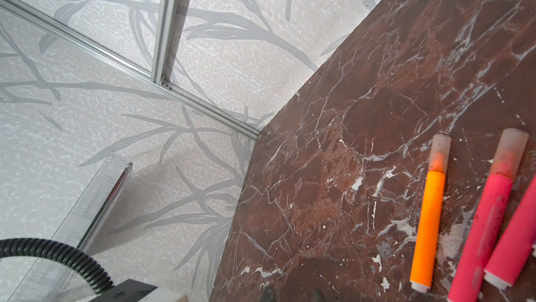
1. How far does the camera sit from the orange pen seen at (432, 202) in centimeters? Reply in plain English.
It's roughly 21.5 centimeters from the lens.
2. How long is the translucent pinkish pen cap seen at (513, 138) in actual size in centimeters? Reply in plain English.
3.5 centimeters end to end.
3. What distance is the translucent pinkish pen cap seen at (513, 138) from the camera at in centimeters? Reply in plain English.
Depth: 18.0 centimeters.
